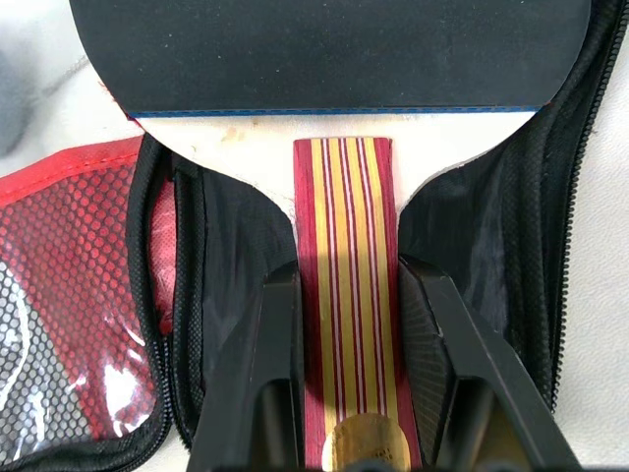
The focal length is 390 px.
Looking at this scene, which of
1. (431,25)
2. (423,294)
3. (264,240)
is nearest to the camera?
(423,294)

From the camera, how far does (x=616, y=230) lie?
11.4cm

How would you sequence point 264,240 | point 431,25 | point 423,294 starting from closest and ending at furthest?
point 423,294
point 431,25
point 264,240

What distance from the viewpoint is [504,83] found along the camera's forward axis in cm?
10.1

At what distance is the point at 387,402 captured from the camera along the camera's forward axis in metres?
0.085

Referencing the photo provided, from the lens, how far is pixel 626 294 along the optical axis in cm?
11.1

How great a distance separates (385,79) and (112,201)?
111 millimetres

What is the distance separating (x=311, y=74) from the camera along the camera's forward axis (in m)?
0.102

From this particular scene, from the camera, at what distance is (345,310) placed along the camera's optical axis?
0.088 metres

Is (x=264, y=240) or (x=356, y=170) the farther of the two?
(x=264, y=240)

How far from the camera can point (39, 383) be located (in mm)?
159

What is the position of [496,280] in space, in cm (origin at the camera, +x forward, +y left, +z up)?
(11.5, -5.6, -1.3)

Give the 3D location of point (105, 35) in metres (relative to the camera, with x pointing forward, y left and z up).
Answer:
(0.105, 0.056, 0.055)

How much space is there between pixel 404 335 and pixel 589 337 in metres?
0.066

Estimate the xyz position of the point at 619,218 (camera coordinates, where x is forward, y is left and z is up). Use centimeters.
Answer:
(11.5, -9.3, 0.5)

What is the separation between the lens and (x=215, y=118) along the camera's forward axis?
105mm

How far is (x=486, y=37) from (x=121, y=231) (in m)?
0.137

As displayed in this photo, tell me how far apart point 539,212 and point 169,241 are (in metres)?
0.123

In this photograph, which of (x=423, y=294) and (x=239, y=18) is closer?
(x=423, y=294)

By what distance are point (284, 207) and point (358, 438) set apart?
56mm

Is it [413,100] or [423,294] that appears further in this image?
[413,100]

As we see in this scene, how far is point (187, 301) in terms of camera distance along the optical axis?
139 millimetres

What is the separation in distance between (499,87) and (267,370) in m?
0.092
